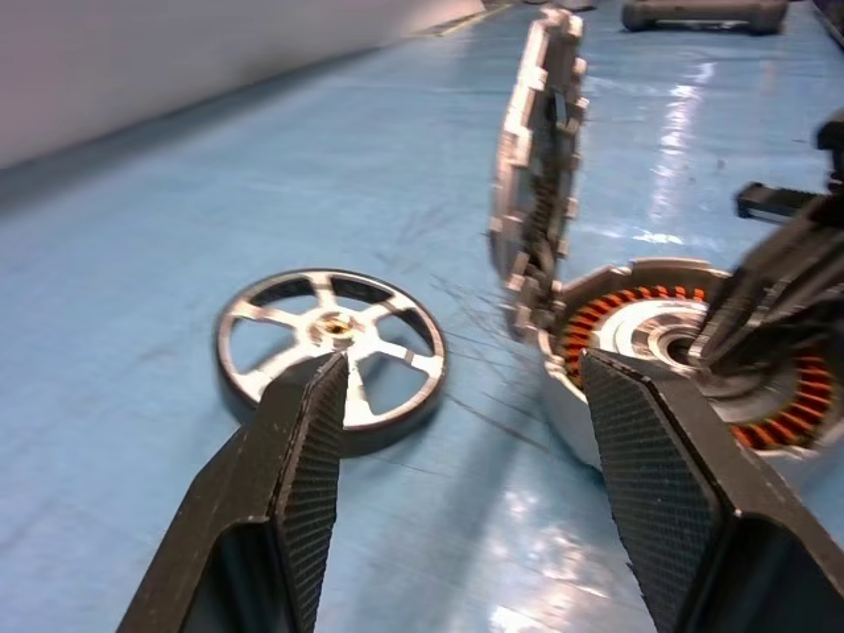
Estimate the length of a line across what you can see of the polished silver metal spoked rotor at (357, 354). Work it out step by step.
Real span ≈ 9.3 cm
Endpoints: (221, 318), (444, 378)
Apparent span = sqrt((444 - 221)^2 + (378 - 318)^2) = 231 px
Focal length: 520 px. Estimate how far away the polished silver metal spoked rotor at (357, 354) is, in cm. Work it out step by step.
Distance = focal length * real span / apparent span = 520 * 9.3 / 231 = 20.9 cm
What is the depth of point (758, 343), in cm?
16.4
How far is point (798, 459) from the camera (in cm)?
15.6
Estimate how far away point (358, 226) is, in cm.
37.0
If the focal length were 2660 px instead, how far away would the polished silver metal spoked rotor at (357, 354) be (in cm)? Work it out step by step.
Distance = focal length * real span / apparent span = 2660 * 9.3 / 231 = 107.1 cm
